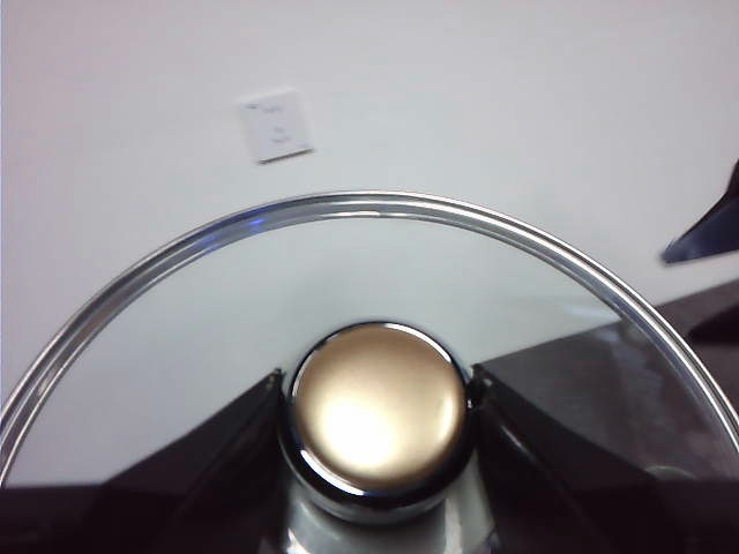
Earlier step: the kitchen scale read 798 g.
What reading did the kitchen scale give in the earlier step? 798 g
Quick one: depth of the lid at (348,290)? It's 784 millimeters away.
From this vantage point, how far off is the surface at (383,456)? I'd estimate 102 millimeters.
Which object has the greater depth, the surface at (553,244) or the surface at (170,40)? The surface at (170,40) is the farther one.
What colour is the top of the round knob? Gold or tan
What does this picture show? It shows a close view of a gripper holding a see-through, metal-rimmed lid by its knob, with a pale surface behind it.
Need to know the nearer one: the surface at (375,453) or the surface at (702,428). The surface at (375,453), by the look of it.
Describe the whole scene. A clear round lid with a shiny metal rim fills the lower part of the view, and a dark gripper holds it by the round knob at its centre. Behind it is a plain pale surface with a small white square on it. A dark surface and a dark pointed shape are visible on the right.
